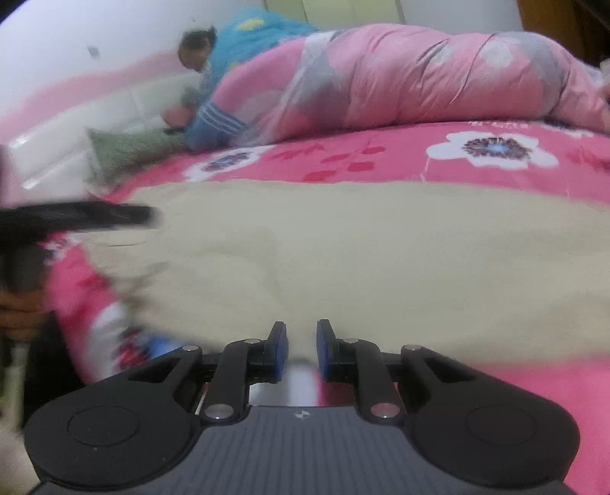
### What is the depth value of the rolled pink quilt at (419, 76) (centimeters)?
49.2 centimeters or so.

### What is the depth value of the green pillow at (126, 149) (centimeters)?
78.0 centimeters or so.

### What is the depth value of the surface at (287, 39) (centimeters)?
63.5 centimeters or so.

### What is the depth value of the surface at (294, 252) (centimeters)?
21.2 centimeters or so.

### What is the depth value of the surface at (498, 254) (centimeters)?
15.5 centimeters or so.

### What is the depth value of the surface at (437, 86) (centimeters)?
49.2 centimeters or so.

